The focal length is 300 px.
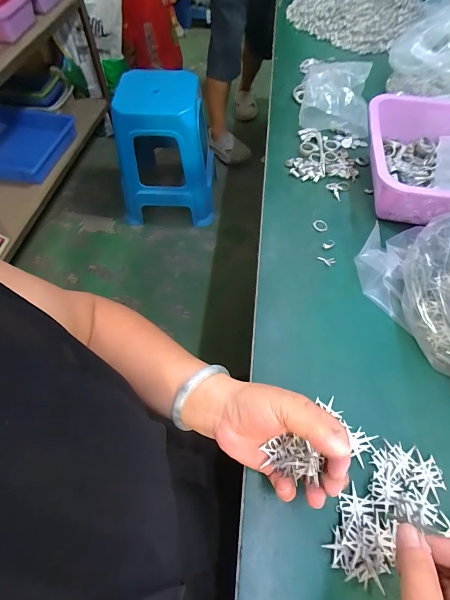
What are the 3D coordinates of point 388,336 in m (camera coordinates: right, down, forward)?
(0.191, 0.043, 0.356)

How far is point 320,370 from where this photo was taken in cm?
33.8

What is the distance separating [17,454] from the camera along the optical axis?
15.2 centimetres

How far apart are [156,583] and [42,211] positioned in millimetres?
1467

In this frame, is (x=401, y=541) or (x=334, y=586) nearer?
(x=401, y=541)

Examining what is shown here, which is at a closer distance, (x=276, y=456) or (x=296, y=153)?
(x=276, y=456)

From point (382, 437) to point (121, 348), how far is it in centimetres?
26.9

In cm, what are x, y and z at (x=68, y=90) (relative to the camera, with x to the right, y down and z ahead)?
(-66.4, -88.4, 128.9)

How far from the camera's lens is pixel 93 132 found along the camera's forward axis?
1.563m

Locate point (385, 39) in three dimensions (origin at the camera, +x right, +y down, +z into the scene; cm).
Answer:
(38.4, -62.4, 73.0)

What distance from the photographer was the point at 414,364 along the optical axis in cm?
34.2

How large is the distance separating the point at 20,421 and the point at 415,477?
0.325 metres

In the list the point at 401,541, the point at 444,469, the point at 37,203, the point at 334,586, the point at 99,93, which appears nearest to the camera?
the point at 401,541

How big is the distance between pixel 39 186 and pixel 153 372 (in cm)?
130.7

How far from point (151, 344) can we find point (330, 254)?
0.266 m

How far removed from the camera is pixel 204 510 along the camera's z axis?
1.021ft

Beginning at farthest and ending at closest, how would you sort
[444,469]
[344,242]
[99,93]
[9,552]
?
[99,93], [344,242], [444,469], [9,552]

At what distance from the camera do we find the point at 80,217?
4.518 feet

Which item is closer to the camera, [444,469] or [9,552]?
[9,552]

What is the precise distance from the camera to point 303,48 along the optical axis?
0.718 meters

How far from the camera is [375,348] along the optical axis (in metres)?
0.349

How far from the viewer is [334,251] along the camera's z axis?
1.370ft

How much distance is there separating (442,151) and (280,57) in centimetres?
43.7
